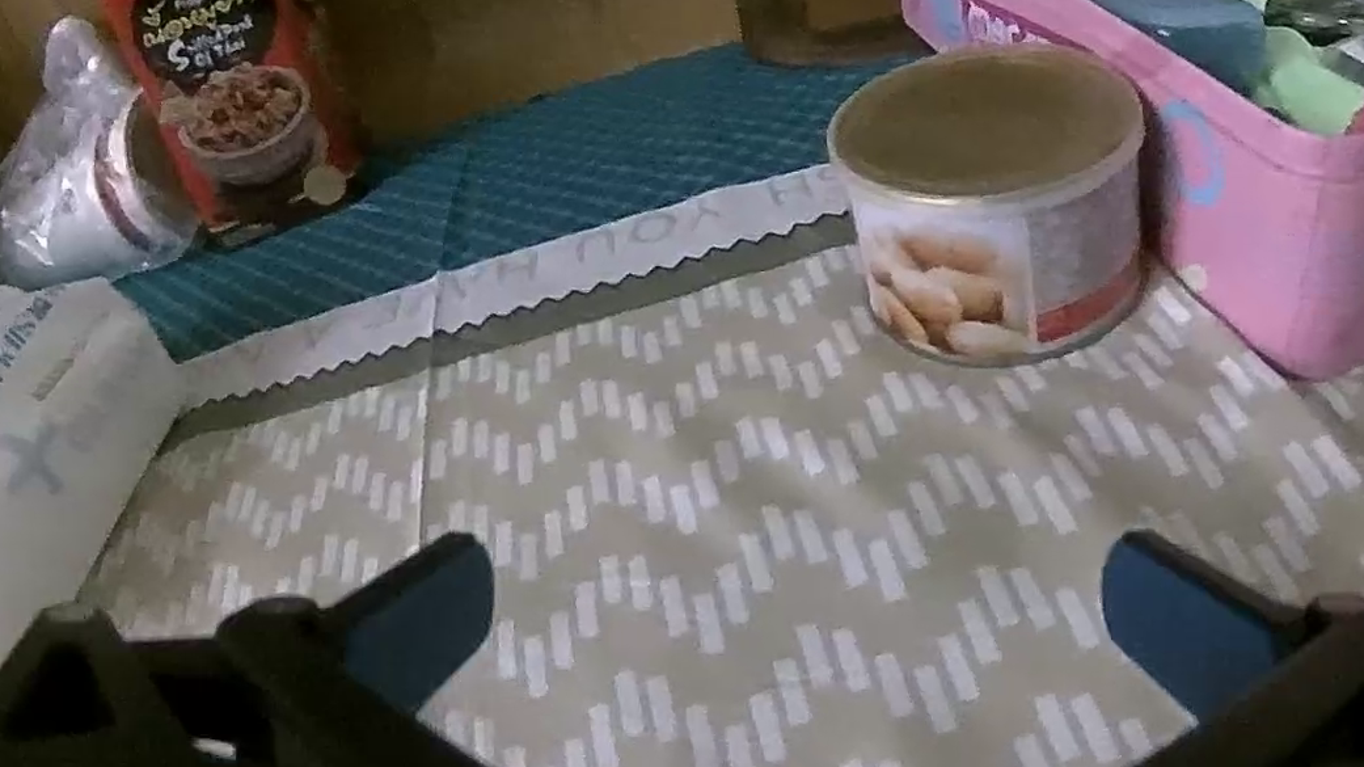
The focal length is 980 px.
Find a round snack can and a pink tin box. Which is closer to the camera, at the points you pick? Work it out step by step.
Round snack can: pixel (991, 214), depth ≈ 22.5 cm
Pink tin box: pixel (1351, 253), depth ≈ 20.4 cm
Comparison: 20.4 < 22.5
Closer to the camera: pink tin box
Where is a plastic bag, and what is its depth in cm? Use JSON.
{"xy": [60, 188], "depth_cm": 37.9}
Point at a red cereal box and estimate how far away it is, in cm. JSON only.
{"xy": [218, 57], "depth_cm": 36.3}
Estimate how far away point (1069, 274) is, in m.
0.24
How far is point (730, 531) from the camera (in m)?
0.22
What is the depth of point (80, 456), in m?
0.24
